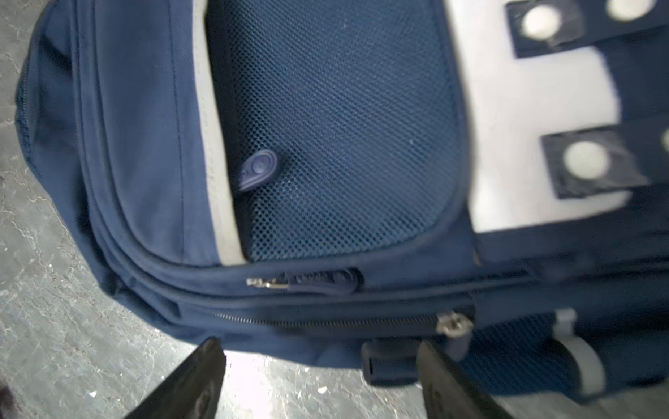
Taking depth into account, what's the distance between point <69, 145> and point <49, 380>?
207 millimetres

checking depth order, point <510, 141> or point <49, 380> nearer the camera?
Point <510, 141>

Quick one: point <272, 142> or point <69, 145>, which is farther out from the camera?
Point <69, 145>

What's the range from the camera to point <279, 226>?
97 millimetres

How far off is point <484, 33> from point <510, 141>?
44 millimetres

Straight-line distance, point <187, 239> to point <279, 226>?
39 millimetres

